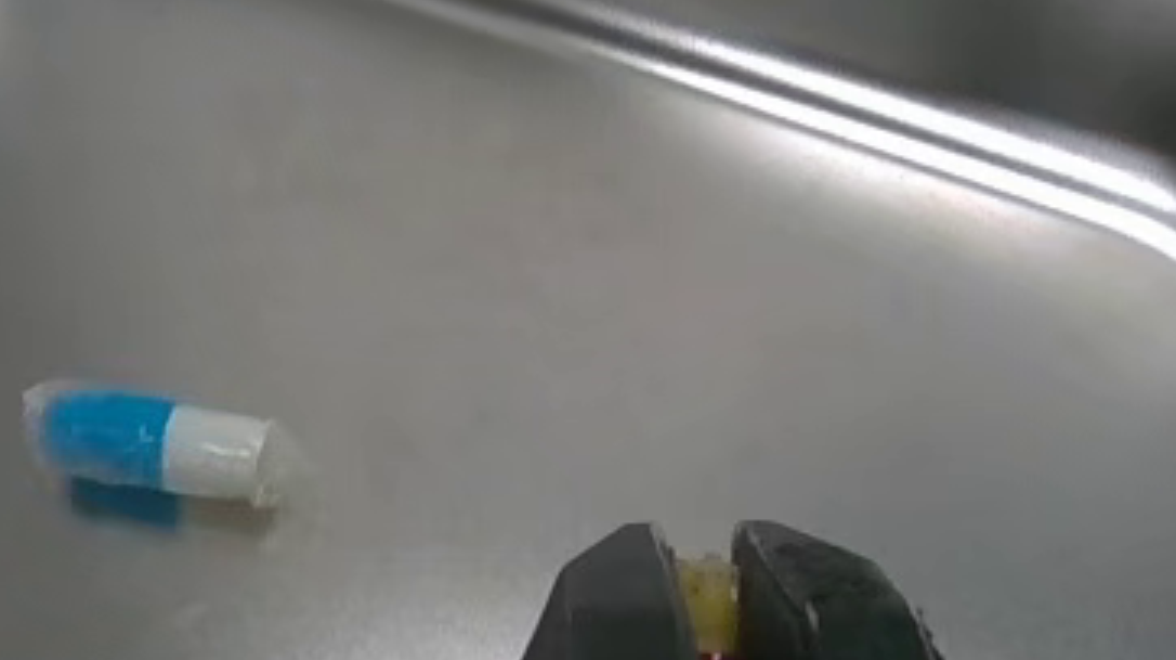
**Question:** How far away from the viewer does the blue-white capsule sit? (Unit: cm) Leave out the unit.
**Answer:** 10.6

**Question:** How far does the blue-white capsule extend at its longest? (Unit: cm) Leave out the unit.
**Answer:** 2.3

